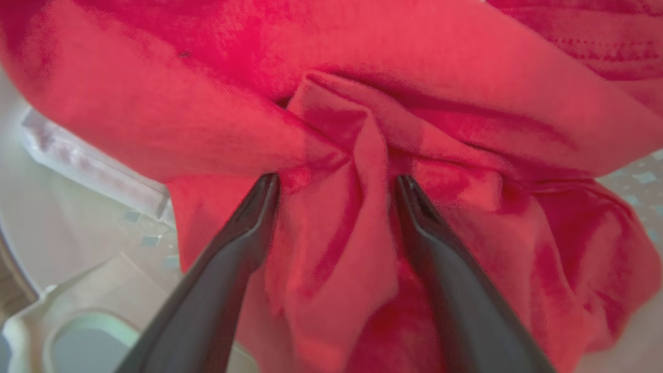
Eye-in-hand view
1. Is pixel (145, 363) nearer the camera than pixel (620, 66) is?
yes
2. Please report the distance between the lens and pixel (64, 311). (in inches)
about 3.1 inches
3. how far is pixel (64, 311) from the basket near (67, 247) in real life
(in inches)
about 0.8 inches
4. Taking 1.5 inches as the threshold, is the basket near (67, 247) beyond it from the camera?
yes
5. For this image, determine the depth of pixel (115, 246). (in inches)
about 3.9 inches
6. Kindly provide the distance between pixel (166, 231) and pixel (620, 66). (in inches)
about 6.9 inches
